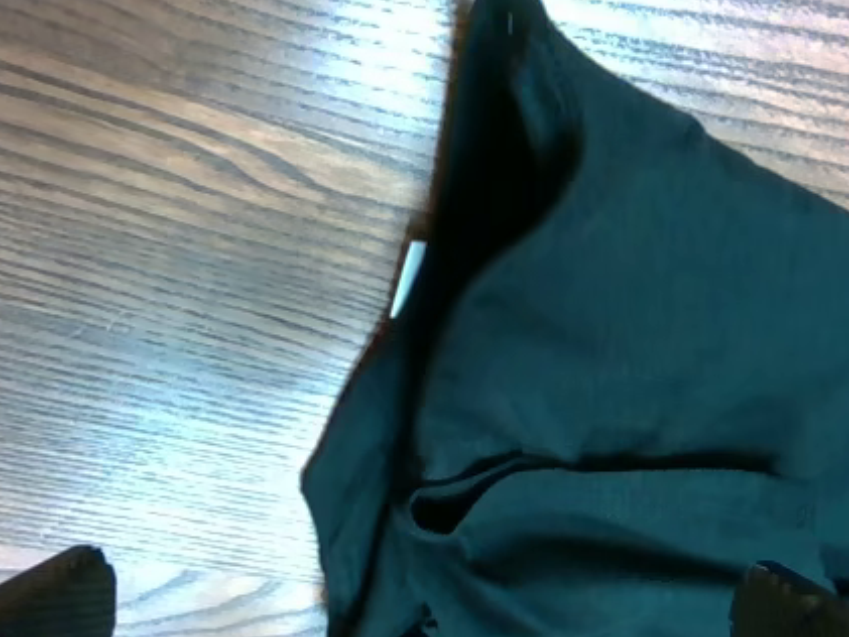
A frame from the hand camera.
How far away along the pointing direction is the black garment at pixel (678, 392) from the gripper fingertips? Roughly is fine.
13 cm
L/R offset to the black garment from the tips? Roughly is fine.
9 cm to the right
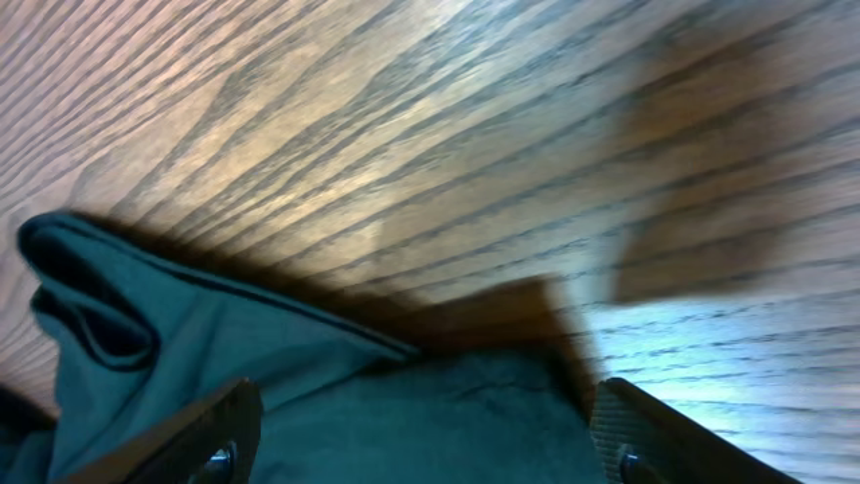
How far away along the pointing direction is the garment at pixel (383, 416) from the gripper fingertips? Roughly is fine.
4 cm
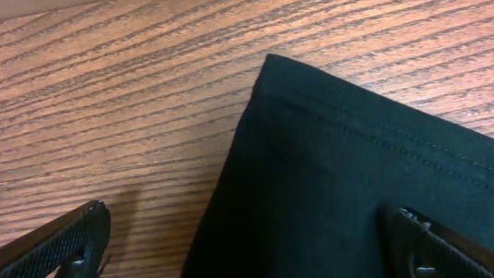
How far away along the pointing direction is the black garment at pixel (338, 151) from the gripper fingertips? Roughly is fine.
3 cm
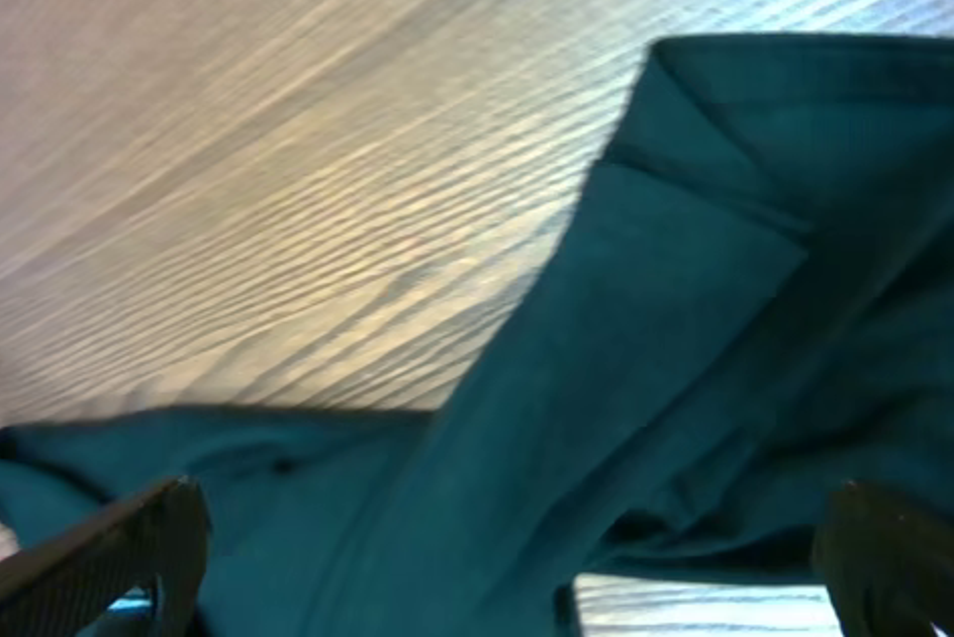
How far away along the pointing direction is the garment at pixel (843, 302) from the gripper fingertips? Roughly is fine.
11 cm
